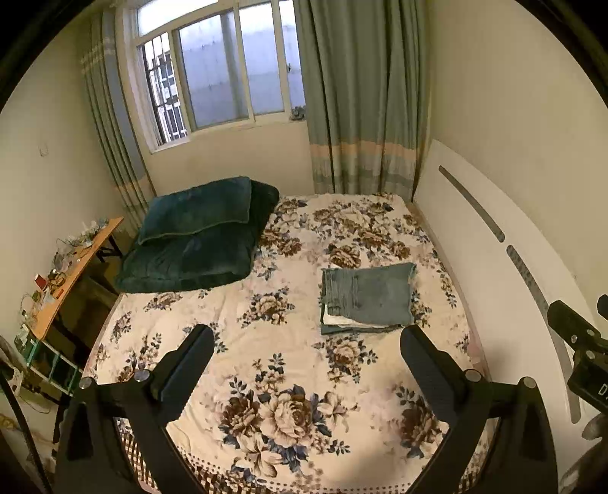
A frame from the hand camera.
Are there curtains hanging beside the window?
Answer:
Yes, curtains hang on both sides of the window.
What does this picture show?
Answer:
A bedroom seen from above, with folded fabric items on a flower-patterned bed, a window with curtains, a cluttered narrow table on the left, and black gripper parts at the bottom.
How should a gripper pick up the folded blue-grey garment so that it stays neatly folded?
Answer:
Grip all its layers together and lift it slowly, keeping it level.
Guess how far the point at (x=180, y=137) is from the lens. I need it in centimeters. Tell me briefly.
Answer:
Approximately 177.8 centimetres.
Out of the bed at (x=289, y=365) and the point at (x=298, y=426), which is closer in? Tell me briefly.
Answer:
Looks like the point at (x=298, y=426).
Determine the distance from the bed at (x=289, y=365) to the dark green folded quilt at (x=198, y=236). I need it in centimeters. Tell me briefly.
Answer:
approx 80.6 centimetres
Now determine: the pants at (x=369, y=295) or the dark green folded quilt at (x=198, y=236), which is farther from the camera? Answer in a sentence.
Answer:
The dark green folded quilt is the more distant one.
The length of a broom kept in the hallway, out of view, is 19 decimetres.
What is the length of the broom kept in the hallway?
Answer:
19 decimetres
